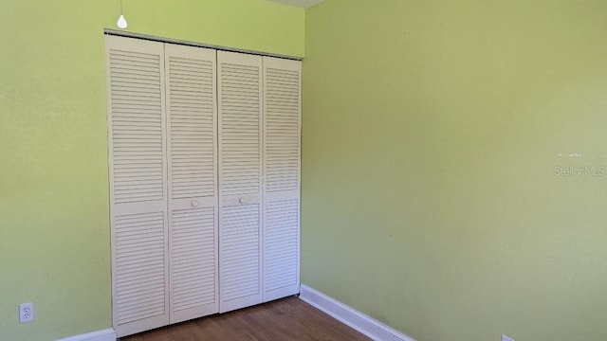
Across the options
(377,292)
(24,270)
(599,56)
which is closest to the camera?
(599,56)

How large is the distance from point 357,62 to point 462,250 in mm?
1463

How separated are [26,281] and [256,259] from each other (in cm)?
155

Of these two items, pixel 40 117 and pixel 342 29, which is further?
pixel 342 29

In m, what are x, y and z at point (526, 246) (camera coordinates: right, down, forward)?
(1.08, 0.37, 1.93)

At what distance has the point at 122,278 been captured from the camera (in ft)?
8.77

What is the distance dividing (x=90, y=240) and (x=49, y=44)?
3.93 feet

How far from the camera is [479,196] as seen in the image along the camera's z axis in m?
2.12

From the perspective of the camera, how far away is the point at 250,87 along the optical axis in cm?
315

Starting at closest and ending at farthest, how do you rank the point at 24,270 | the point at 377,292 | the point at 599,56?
the point at 599,56, the point at 24,270, the point at 377,292

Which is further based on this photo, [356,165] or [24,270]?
[356,165]

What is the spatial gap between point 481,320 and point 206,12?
2.63 meters

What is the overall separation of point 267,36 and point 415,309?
2.26 meters

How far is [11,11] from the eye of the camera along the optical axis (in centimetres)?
224

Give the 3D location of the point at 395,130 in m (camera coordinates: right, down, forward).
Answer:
(0.60, -0.26, 2.58)

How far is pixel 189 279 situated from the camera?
2957mm

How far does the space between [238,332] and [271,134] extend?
1.52 meters

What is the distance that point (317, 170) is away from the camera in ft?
10.8

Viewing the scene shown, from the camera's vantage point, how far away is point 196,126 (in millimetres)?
2914

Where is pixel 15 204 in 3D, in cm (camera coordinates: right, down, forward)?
(-165, 19, 229)

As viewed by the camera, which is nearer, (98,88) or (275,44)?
(98,88)

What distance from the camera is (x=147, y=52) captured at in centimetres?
268

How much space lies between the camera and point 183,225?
9.53 ft
